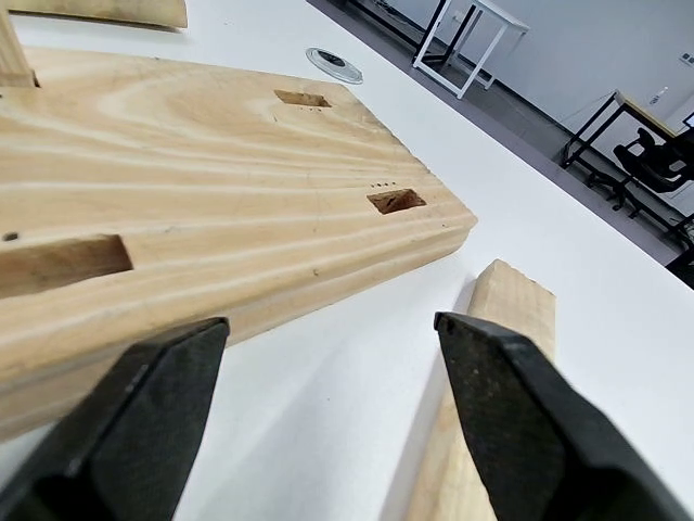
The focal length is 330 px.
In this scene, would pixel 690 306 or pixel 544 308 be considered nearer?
pixel 544 308

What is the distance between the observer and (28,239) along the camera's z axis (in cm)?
9.3

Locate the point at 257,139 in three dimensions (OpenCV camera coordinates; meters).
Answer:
(-0.044, -0.077, 0.171)

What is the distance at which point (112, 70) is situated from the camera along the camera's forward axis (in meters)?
0.156

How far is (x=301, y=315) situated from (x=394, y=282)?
0.067 metres

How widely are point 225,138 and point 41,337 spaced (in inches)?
4.58

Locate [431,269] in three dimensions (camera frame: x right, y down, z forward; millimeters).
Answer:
(58, -11, 218)

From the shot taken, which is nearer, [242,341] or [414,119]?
[242,341]

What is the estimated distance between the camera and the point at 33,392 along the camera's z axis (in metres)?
0.085

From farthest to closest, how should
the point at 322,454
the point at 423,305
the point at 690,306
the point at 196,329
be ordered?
the point at 690,306 > the point at 423,305 > the point at 322,454 > the point at 196,329

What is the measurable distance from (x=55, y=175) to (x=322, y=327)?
11.4cm

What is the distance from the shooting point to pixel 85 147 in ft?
0.400

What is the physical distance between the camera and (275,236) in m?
0.133

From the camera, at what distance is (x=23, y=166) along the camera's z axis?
0.349 ft

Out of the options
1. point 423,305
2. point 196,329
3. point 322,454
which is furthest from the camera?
point 423,305

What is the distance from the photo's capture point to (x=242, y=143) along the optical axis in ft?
0.537

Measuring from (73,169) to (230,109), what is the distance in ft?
0.298

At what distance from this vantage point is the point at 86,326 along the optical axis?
87 millimetres

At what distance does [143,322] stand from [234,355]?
47mm

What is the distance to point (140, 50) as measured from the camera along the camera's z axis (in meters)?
0.244

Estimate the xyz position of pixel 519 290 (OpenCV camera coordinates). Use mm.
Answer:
(110, 2, 206)

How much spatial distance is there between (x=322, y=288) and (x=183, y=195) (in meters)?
0.066
